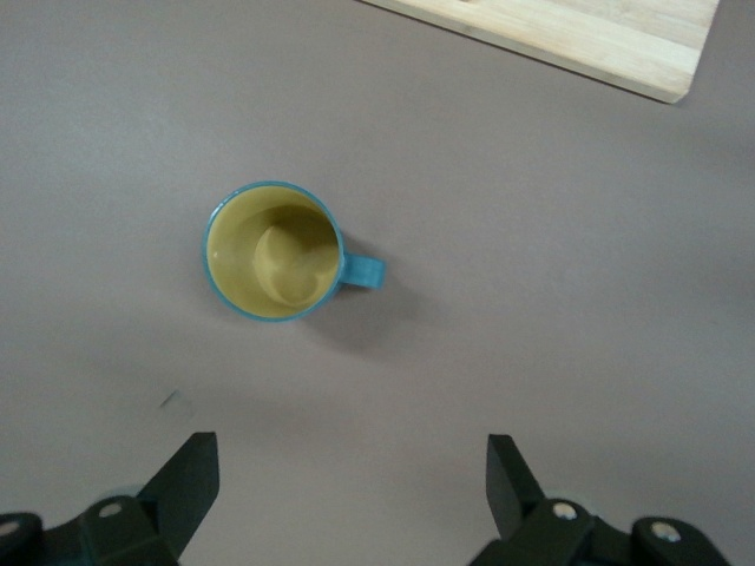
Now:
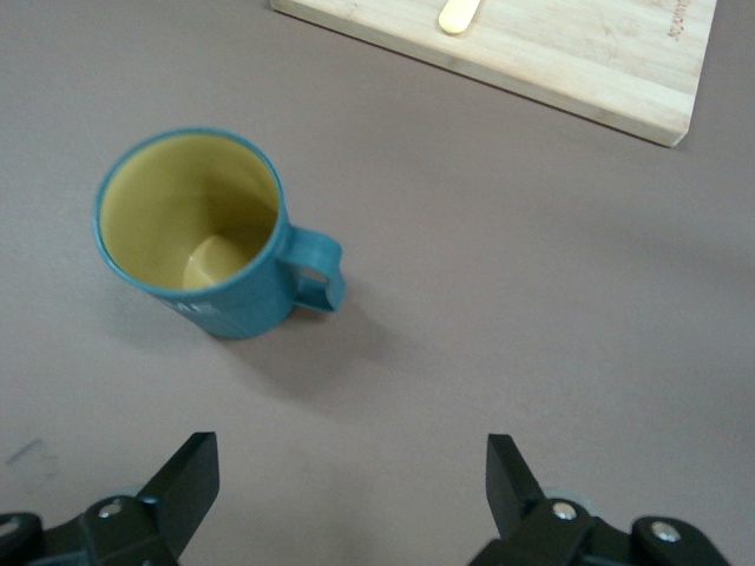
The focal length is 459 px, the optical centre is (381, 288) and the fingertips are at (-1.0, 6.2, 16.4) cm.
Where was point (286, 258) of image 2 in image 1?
[346, 281]
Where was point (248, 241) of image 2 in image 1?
[300, 227]
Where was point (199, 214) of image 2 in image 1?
[263, 218]
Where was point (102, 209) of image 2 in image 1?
[207, 248]
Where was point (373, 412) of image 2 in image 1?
[411, 359]
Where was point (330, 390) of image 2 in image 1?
[378, 345]
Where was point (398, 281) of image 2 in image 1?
[427, 253]
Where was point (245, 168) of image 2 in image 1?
[298, 197]
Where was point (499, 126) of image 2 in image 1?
[512, 94]
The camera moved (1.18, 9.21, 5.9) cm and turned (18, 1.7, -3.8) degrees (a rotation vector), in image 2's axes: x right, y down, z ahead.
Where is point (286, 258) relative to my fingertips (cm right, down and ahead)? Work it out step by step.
In image 1: (346, 281)
Lens distortion: small
Without the rotation = (346, 281) rotated by (-18, -1.7, 3.8) degrees = (326, 427)
Disparity in y = 427 − 258 = 169 px
Pixels from centre = 427 − 288 = 139 px
Depth = (focal length × move down − pixels from centre × move ahead) / disparity = (459 × 9.21 − 139 × 5.9) / 169 = (4227.39 − 820.1) / 169 = 3407.29 / 169 = 20.2 cm
Right of the camera = (x − centre x) × depth / focal length = (286 − 381) × 20.2 / 459 = -4.2 cm
Down from the camera = (y − centre y) × depth / focal length = (258 − 288) × 20.2 / 459 = -1.3 cm
Offset = (right, down, depth) − fingertips = (-4.2, -1.3, 20.2) − (-1.0, 6.2, 16.4) = (-3.2, -7.5, 3.8) cm
Would closing now pinch that exact spot? no
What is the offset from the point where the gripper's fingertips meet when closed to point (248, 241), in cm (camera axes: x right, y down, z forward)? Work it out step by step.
In image 1: (300, 227)
Lens distortion: small
Without the rotation = (300, 227) rotated by (-18, -1.7, 3.8) degrees = (285, 367)
Disparity in y = 367 − 241 = 126 px
Pixels from centre = 367 − 288 = 79 px
Depth = (focal length × move down − pixels from centre × move ahead) / disparity = (459 × 9.21 − 79 × 5.9) / 126 = (4227.39 − 466.1) / 126 = 3761.29 / 126 = 29.9 cm
Right of the camera = (x − centre x) × depth / focal length = (248 − 381) × 29.9 / 459 = -8.7 cm
Down from the camera = (y − centre y) × depth / focal length = (241 − 288) × 29.9 / 459 = -3.1 cm
Offset = (right, down, depth) − fingertips = (-8.7, -3.1, 29.9) − (-1.0, 6.2, 16.4) = (-7.7, -9.3, 13.5) cm
Would closing now pinch that exact spot? no
